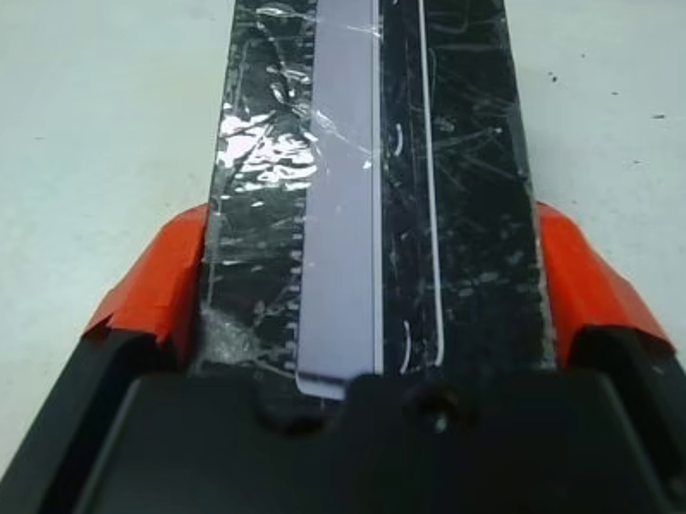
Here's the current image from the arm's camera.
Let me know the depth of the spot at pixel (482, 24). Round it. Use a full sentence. In camera coordinates, the spot at pixel (482, 24) has a depth of 0.11 meters.
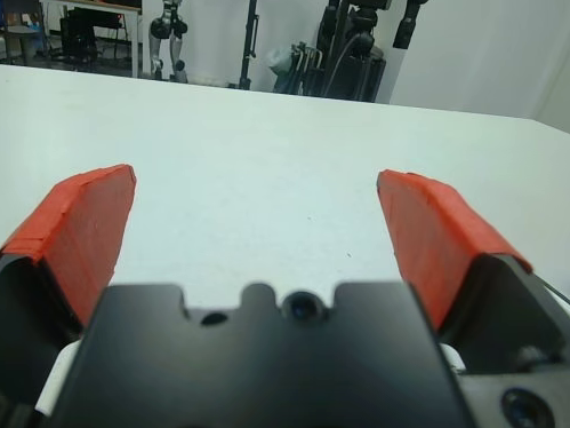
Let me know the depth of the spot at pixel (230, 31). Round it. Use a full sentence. In camera coordinates, the spot at pixel (230, 31) has a depth of 2.85 meters.
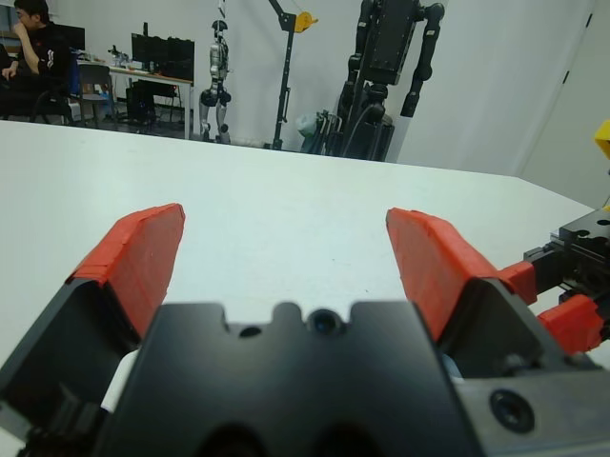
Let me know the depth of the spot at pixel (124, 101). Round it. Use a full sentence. In camera coordinates, the spot at pixel (124, 101) has a depth of 3.16 meters.
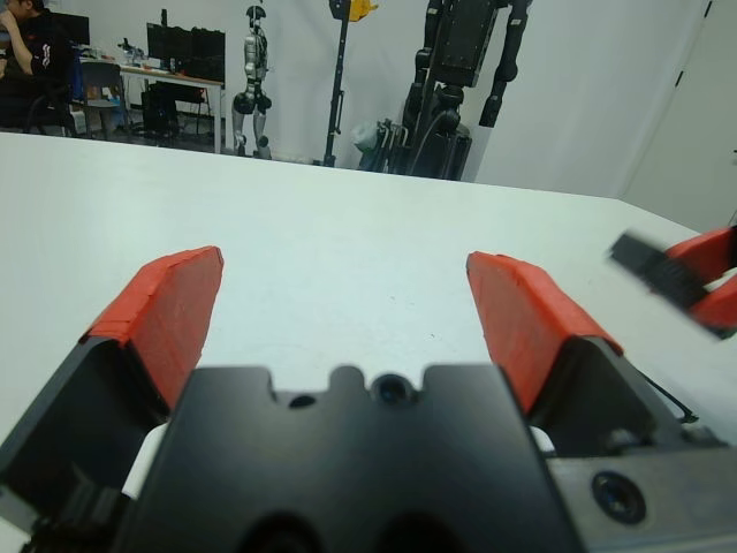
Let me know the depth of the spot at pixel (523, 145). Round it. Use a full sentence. In camera coordinates, the spot at pixel (523, 145) has a depth of 2.57 meters.
